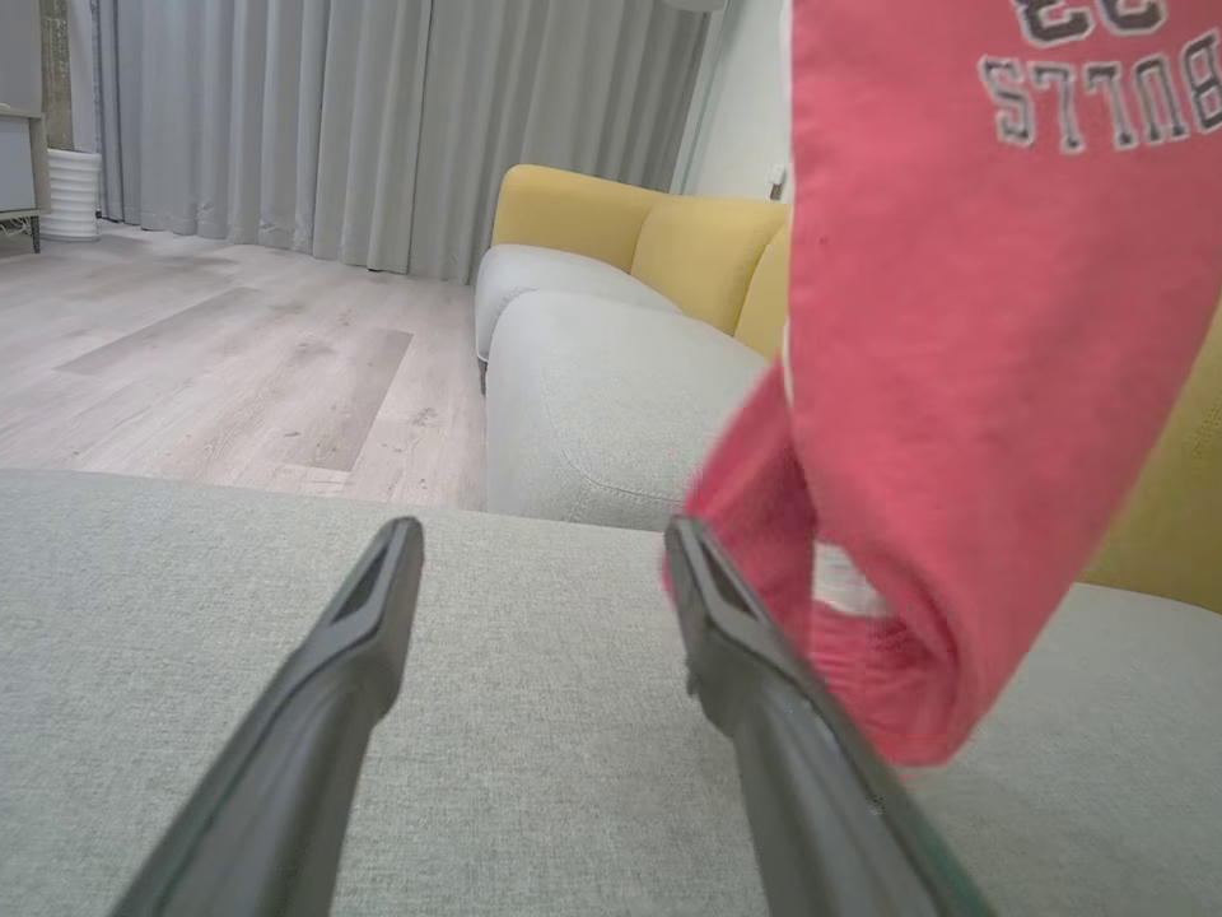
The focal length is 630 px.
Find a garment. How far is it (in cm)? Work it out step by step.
Position in the image: (1012, 319)
Edge pixels: (791, 237), (1172, 404)
Size in pixels = √((1172 - 791)² + (404 - 237)²) = 416 px
Physical size ≈ 9.8 cm
Depth = focal length × physical size / size in pixels = 630 × 9.8 / 416 = 14.8 cm
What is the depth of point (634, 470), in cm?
61.0
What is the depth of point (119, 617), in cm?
25.6
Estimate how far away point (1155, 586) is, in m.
0.64
